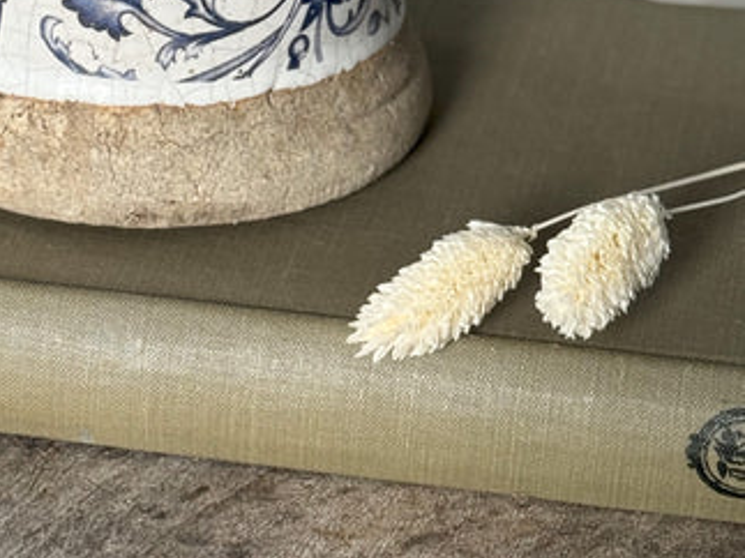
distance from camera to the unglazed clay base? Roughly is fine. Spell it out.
Sixty-six centimetres

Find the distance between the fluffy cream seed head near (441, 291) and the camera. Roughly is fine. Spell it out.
Sixty-two centimetres

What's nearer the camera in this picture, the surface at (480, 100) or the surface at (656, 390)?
The surface at (656, 390)

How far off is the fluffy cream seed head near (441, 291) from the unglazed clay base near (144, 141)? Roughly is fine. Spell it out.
Seven centimetres

